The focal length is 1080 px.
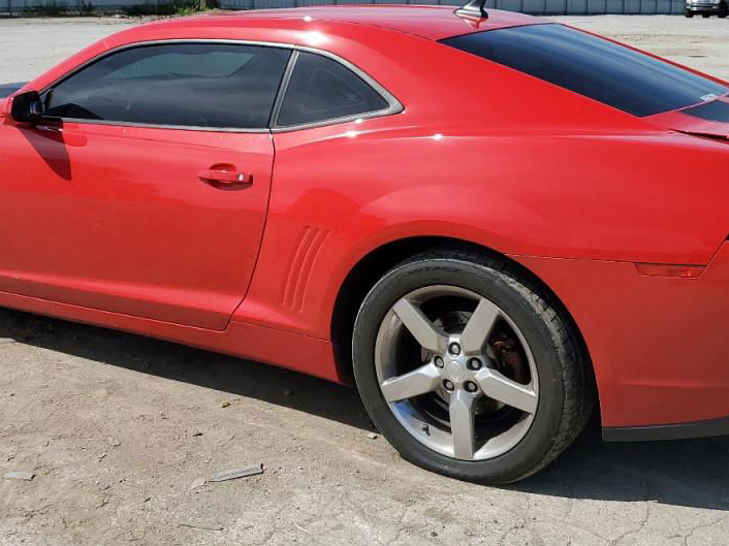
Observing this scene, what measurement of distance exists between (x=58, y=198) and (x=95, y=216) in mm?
217

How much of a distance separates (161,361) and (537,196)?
2099mm

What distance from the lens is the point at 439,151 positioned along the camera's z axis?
3368 mm

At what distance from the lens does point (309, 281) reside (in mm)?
3668

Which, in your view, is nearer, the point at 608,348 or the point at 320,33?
the point at 608,348

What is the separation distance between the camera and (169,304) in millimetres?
4021

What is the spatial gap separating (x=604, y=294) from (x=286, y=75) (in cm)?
143

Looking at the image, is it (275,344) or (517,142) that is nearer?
(517,142)

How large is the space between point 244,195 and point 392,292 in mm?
681

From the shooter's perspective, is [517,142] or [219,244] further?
[219,244]

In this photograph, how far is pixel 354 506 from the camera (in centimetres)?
336

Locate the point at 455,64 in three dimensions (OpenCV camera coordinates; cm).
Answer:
(30, -68, 354)

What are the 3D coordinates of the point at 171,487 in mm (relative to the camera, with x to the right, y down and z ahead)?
(-626, 698, 3482)

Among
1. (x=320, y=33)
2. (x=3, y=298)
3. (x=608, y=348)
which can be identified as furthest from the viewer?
(x=3, y=298)

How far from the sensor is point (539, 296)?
3.25 metres

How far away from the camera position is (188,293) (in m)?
3.98

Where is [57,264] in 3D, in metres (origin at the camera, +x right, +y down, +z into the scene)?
(-1.25, -0.03, 4.35)

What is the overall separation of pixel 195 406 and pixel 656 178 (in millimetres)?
1998

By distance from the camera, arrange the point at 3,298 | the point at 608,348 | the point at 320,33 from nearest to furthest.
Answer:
the point at 608,348 → the point at 320,33 → the point at 3,298

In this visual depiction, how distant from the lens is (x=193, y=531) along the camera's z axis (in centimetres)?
321

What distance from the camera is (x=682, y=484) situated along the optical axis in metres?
3.51

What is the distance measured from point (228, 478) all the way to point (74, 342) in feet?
5.36

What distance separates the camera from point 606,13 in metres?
73.0
